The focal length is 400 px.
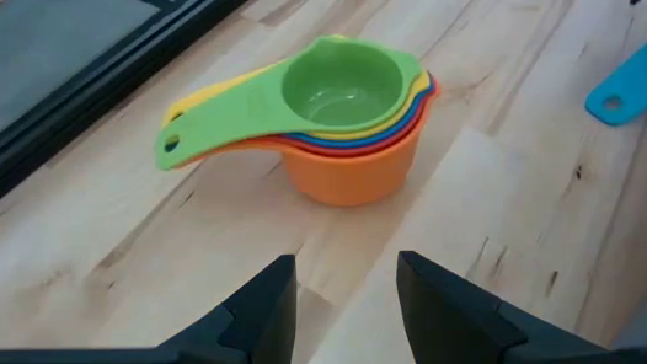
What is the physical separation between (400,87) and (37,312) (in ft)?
0.740

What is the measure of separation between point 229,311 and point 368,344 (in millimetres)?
140

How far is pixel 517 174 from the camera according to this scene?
24.7 cm

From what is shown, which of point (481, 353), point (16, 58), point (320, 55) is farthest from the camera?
point (16, 58)

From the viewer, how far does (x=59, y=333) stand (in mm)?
199

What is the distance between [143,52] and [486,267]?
0.281m

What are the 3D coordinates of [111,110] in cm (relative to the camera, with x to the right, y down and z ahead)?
(-15.9, -5.4, 29.4)

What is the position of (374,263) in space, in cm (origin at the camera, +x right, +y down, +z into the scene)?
(2.7, 4.5, 21.6)

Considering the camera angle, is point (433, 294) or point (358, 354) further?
point (358, 354)

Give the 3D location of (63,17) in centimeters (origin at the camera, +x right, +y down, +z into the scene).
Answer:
(-115.1, -72.6, 173.4)

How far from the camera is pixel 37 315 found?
20.5cm

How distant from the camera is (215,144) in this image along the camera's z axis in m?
0.193

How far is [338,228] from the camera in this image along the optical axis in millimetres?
229

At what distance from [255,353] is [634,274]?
227 millimetres

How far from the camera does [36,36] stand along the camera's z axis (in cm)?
166.0

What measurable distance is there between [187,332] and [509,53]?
32.4cm

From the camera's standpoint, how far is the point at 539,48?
0.316 metres

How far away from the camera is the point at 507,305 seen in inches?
2.88

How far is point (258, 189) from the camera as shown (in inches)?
9.72

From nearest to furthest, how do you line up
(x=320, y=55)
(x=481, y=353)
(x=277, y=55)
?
(x=481, y=353), (x=320, y=55), (x=277, y=55)

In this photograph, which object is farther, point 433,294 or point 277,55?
point 277,55

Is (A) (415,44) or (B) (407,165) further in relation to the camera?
(A) (415,44)
